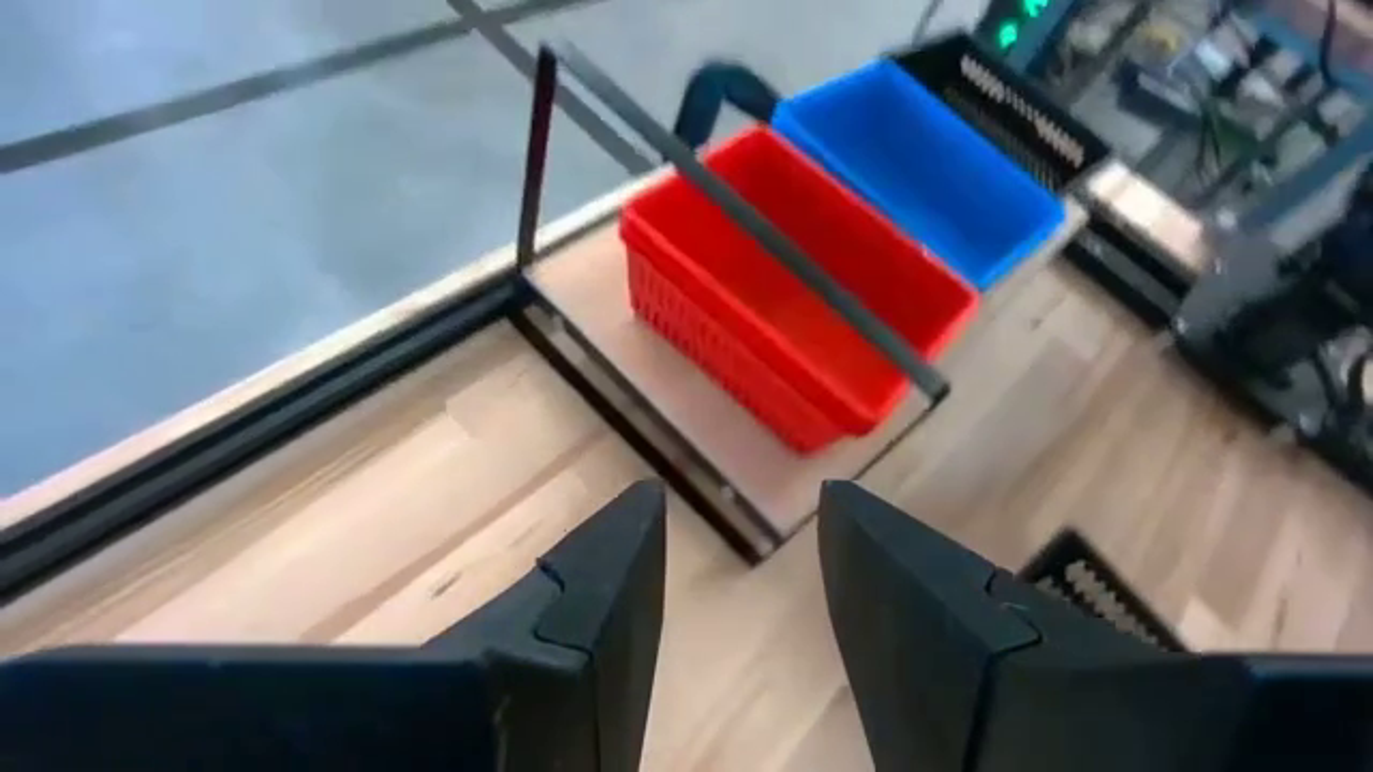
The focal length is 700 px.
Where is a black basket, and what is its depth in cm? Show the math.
Pixel: (1002, 106)
Edge pixels: (927, 43), (1085, 172)
Size in pixels = sqrt((1085 - 927)**2 + (172 - 43)**2) = 204 px
True size ~ 14.6 cm
Distance = focal length * true size / size in pixels = 700 * 14.6 / 204 = 50.1 cm
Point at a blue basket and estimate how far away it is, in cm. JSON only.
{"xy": [869, 125], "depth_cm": 46.0}
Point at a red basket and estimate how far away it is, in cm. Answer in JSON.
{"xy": [717, 297], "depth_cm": 31.4}
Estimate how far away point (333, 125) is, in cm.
172.3
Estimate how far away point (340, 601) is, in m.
0.320
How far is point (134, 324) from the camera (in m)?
1.323
